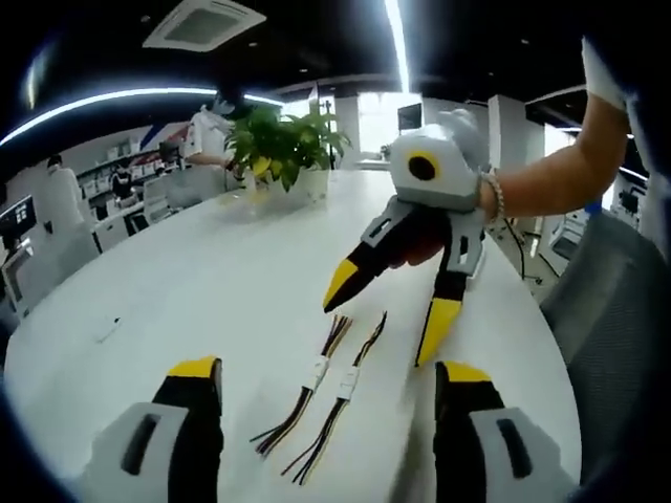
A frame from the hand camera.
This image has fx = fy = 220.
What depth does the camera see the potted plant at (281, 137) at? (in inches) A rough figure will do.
Approx. 21 in.
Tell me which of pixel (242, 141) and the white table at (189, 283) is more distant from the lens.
Pixel (242, 141).
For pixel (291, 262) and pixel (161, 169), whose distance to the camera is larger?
Pixel (161, 169).
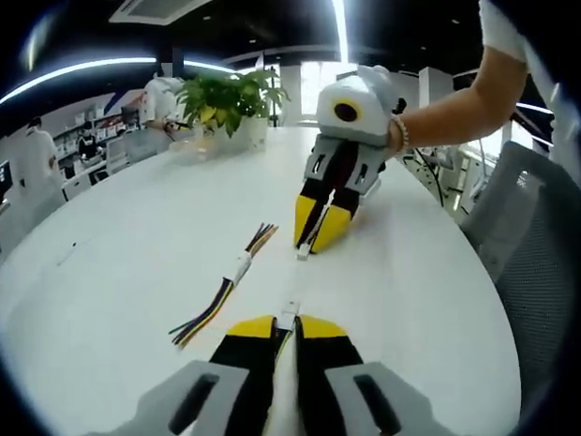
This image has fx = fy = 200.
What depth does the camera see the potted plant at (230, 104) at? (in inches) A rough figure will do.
Approx. 20 in.
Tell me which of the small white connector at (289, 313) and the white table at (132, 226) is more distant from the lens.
The white table.
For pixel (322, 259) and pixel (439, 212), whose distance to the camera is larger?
Pixel (439, 212).
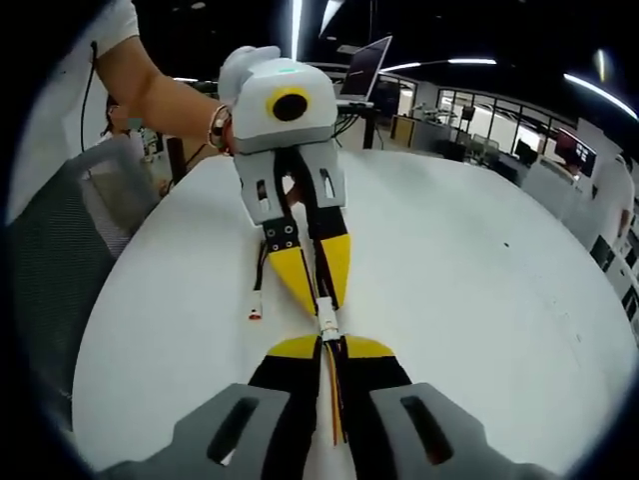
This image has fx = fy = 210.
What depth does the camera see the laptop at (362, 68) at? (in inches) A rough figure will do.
Approx. 21 in.
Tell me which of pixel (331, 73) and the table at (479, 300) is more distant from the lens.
Pixel (331, 73).
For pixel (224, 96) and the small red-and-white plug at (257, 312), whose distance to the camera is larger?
The small red-and-white plug at (257, 312).
